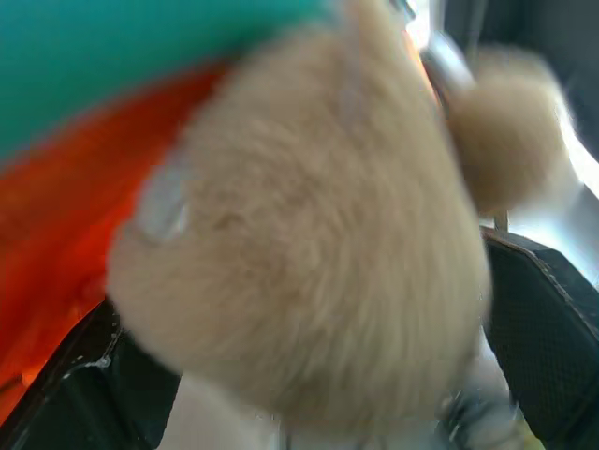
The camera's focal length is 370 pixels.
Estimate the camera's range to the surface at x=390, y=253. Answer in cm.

Approx. 5.4 cm.

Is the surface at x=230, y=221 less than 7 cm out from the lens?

Yes.

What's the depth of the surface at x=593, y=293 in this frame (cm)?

Approx. 6.1 cm.

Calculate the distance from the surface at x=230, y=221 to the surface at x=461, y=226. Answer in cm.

Approx. 3.7 cm.

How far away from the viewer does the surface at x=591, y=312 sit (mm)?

Approx. 58 mm.

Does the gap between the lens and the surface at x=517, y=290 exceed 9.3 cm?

No.

